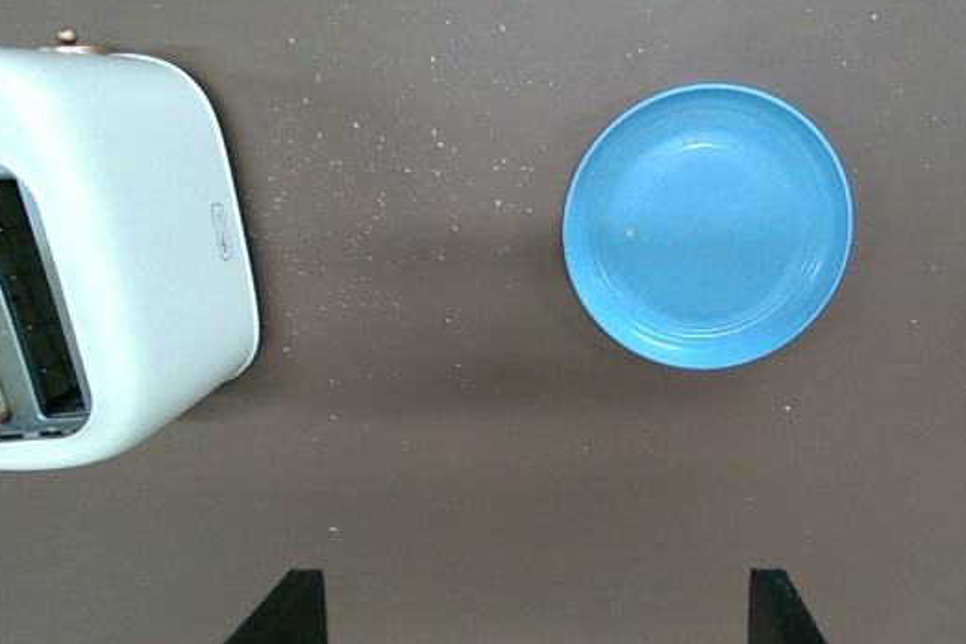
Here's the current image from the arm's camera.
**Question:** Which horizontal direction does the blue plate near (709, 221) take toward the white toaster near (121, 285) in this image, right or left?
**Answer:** left

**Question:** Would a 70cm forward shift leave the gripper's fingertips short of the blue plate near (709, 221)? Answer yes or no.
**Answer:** no

